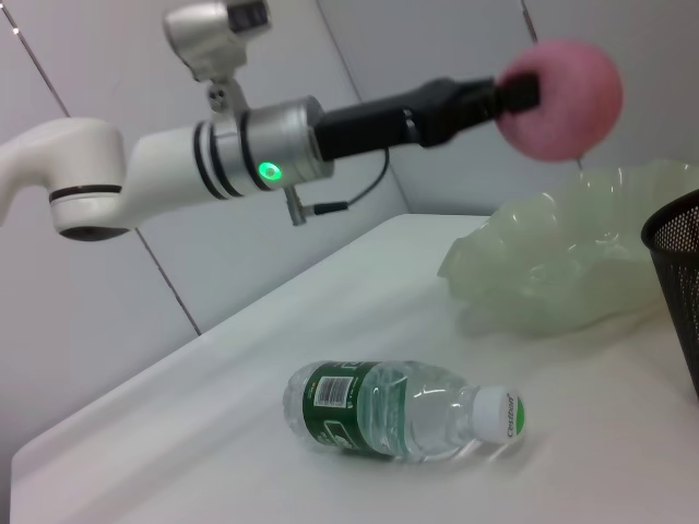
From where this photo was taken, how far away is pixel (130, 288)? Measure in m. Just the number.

0.852

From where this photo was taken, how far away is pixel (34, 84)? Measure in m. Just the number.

0.774

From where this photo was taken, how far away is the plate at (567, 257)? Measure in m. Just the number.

0.598

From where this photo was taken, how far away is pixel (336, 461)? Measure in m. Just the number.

0.471

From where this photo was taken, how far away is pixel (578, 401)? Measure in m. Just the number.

0.413

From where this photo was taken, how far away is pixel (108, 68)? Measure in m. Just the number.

0.808

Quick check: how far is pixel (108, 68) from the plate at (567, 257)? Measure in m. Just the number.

0.581

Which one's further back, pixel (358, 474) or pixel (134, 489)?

pixel (134, 489)

